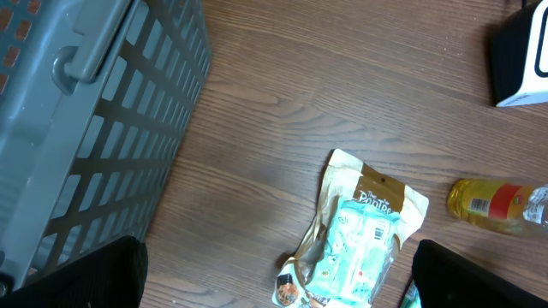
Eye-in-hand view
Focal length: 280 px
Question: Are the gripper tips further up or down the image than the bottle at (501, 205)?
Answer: The gripper tips are further down in the image.

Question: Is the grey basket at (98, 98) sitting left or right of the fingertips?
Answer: Should be left.

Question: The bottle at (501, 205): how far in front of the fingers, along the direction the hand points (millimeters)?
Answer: About 185 mm along the axis.

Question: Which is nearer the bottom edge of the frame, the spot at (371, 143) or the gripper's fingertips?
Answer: The gripper's fingertips are closer to the bottom edge than the spot at (371, 143).

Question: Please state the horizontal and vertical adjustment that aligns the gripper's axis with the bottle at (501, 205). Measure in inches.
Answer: Go 10.1 in to the right and 4.6 in down.

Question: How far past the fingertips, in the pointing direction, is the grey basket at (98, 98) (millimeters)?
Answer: Around 68 mm to go.

